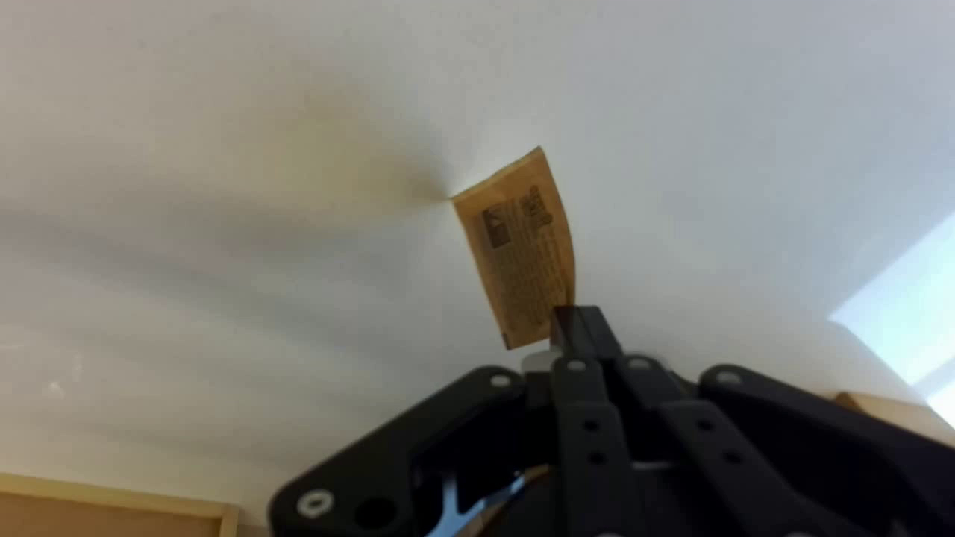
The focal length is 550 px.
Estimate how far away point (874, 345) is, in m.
0.325
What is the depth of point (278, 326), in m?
0.229
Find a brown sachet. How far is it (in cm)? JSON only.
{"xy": [518, 253], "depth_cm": 17.6}
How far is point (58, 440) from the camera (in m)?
0.245
